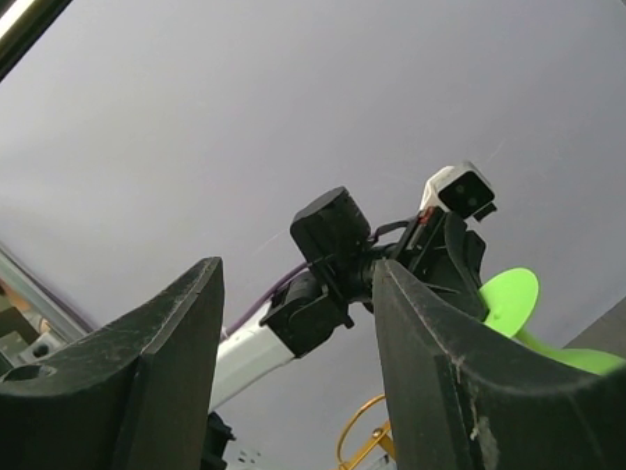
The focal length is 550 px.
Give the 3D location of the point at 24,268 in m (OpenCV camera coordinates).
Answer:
(-0.494, 0.057, 0.930)

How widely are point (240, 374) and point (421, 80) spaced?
0.525m

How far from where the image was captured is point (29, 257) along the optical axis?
928mm

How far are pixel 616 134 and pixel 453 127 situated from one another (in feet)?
0.850

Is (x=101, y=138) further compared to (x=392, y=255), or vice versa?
(x=101, y=138)

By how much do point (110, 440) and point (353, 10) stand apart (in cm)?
84.1

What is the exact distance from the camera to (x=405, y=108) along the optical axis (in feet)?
2.805

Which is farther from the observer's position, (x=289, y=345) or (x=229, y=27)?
(x=229, y=27)

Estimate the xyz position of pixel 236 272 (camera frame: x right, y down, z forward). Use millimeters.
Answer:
(-129, 63, 928)

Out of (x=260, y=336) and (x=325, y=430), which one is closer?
(x=260, y=336)

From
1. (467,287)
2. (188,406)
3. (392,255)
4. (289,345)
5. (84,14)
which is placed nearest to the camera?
(188,406)

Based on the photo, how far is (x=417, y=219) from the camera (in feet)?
1.623

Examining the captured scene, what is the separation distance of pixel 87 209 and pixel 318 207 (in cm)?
53.3

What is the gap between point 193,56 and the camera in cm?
83.6

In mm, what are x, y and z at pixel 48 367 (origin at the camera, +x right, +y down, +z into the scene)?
(-36, 18, 75)

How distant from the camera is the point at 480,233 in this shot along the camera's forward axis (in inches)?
35.70

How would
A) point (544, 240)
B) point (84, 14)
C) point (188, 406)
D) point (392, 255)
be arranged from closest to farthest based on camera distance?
point (188, 406) → point (392, 255) → point (84, 14) → point (544, 240)

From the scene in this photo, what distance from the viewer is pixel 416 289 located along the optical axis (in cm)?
11.6

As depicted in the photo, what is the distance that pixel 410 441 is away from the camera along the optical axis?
0.101 meters

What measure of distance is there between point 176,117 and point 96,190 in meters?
0.182

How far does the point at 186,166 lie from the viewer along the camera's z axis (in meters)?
0.881

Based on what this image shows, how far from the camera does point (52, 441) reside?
0.052 metres

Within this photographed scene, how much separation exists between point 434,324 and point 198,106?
32.15 inches
